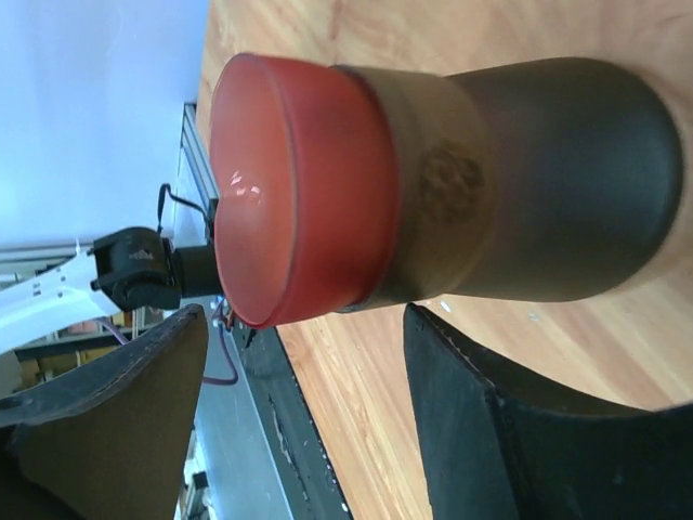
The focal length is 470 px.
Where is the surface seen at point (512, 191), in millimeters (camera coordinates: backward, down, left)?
(-140, -20, -48)

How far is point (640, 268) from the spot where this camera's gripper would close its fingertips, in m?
0.122

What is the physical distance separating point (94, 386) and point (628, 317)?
0.172 metres

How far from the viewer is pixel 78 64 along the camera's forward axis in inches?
23.65

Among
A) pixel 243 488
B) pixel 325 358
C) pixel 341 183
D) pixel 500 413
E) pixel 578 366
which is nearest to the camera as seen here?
pixel 500 413

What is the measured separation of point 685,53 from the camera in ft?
0.493

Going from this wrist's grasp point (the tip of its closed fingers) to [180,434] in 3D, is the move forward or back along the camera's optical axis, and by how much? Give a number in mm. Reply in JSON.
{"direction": "back", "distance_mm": 34}

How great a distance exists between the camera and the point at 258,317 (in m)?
0.134

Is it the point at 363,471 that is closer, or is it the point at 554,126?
the point at 554,126

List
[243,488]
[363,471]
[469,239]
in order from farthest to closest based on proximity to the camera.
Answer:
[243,488] > [363,471] > [469,239]

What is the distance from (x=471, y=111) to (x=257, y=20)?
0.374 meters

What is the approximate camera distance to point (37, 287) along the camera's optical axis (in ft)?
1.523

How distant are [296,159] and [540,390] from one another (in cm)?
6.9

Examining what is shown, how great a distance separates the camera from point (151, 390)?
9.2 centimetres

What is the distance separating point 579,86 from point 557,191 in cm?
3.9

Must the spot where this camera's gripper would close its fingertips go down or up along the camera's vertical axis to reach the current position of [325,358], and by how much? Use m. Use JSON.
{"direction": "down", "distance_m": 0.063}

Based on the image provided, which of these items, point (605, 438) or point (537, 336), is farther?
point (537, 336)

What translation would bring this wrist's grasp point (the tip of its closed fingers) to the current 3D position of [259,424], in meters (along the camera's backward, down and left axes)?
(-0.394, 0.176, 0.084)

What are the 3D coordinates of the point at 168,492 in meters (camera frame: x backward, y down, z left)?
(-0.105, 0.054, 0.042)

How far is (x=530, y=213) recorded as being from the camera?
5.65 inches

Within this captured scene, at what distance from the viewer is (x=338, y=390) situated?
367 millimetres

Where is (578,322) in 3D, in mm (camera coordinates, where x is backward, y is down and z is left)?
(-189, 24, -90)

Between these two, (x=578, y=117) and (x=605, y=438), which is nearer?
(x=605, y=438)

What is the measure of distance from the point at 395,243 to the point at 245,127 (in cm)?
5.3

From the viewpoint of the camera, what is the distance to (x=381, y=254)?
12.3 centimetres

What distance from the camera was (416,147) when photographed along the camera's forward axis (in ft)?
0.404

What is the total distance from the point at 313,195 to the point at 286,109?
0.071 feet
